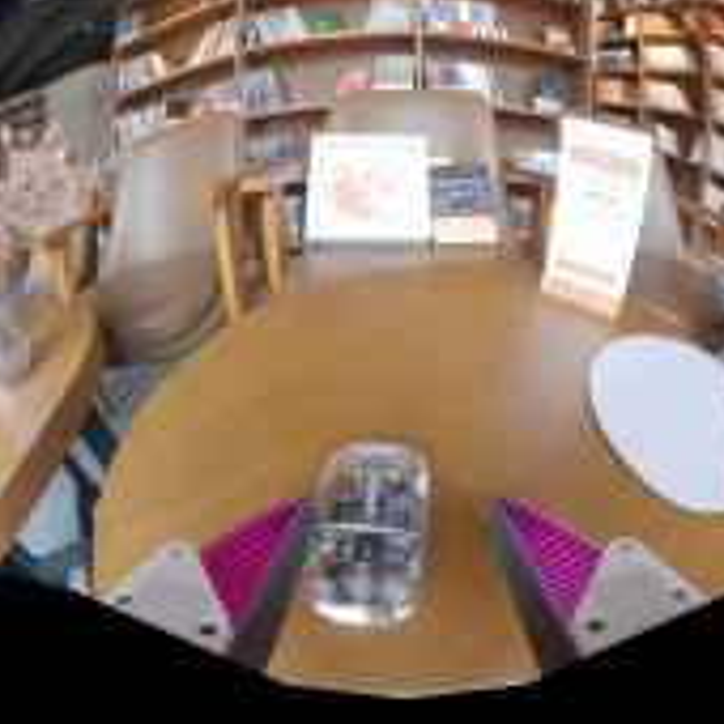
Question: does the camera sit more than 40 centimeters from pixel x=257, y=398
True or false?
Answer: False.

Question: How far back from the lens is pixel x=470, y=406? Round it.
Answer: Approximately 27 centimeters.

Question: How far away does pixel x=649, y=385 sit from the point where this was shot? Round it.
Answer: Approximately 26 centimeters.

